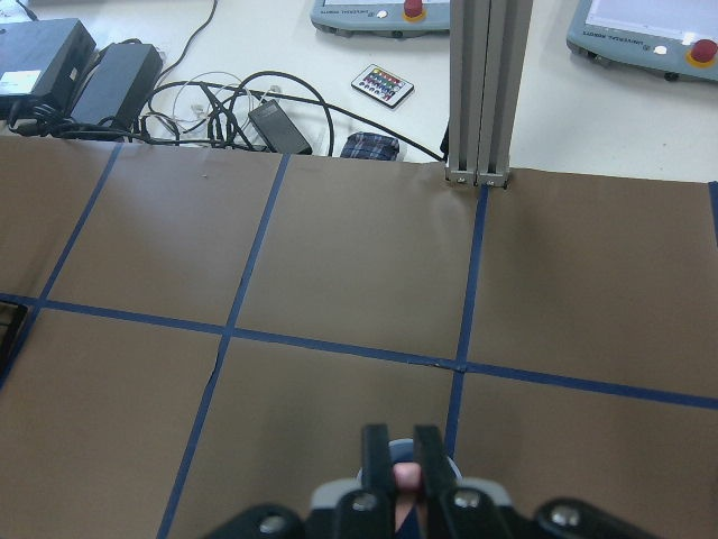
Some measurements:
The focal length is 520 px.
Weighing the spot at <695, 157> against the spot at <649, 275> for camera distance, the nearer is the spot at <649, 275>.
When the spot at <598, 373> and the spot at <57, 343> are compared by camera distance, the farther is the spot at <57, 343>.
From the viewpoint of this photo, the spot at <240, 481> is forty-eight centimetres away.
